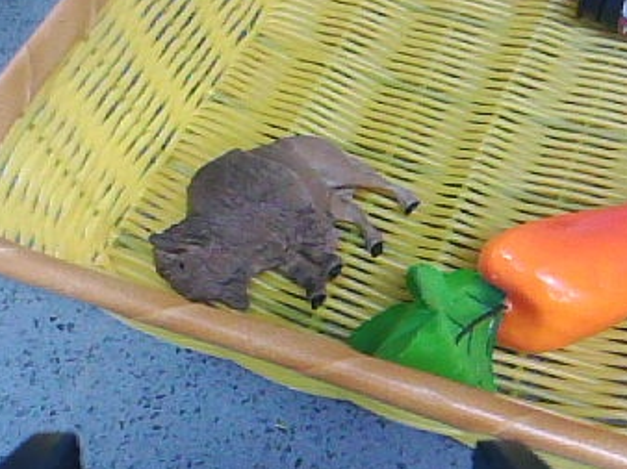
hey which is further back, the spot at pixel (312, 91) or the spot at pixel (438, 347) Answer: The spot at pixel (312, 91)
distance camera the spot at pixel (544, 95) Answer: 38.0 centimeters
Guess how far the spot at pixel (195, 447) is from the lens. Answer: 28.9 centimeters
